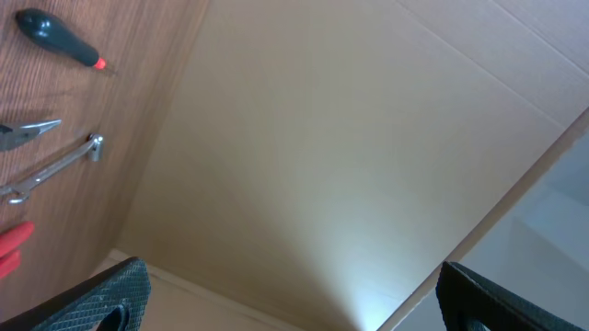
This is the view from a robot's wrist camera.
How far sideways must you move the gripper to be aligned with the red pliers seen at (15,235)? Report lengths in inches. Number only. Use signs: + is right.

-10.1

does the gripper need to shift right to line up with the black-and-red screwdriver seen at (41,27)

no

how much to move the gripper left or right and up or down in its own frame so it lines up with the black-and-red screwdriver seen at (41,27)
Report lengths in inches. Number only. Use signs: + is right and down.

-6.3, -2.9

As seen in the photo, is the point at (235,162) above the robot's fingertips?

yes

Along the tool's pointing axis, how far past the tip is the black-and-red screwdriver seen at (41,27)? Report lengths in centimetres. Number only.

13.4

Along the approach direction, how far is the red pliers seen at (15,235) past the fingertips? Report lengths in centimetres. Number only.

14.7

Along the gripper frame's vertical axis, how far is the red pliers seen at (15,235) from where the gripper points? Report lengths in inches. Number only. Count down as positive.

4.0

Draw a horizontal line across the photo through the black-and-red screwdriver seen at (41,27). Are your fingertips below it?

yes

